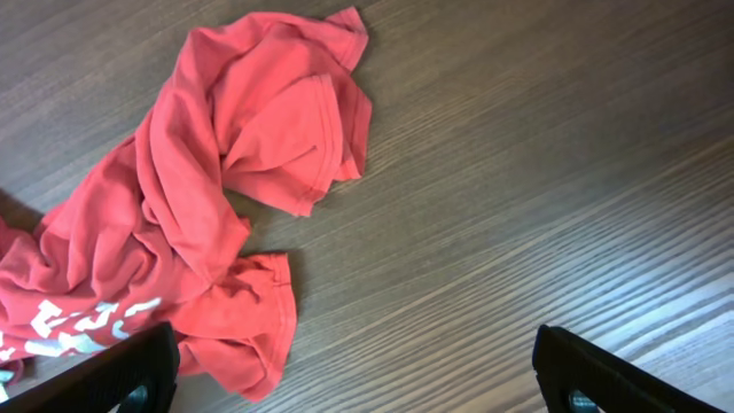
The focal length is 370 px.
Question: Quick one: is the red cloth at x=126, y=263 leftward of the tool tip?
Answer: yes

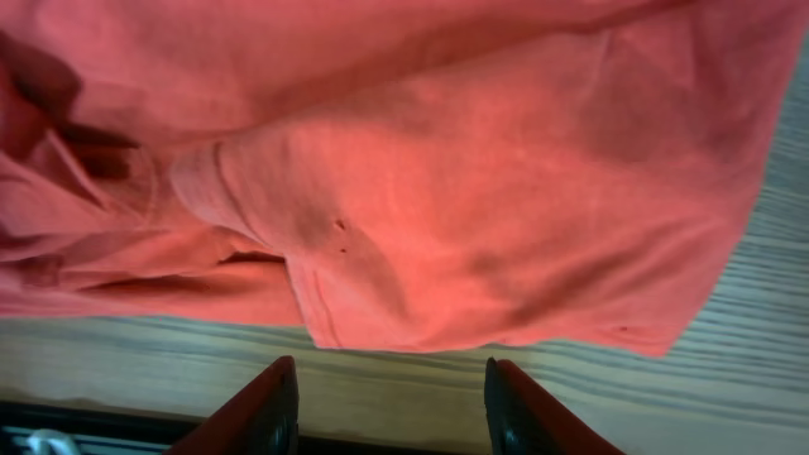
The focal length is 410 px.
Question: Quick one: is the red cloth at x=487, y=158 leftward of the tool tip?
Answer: no

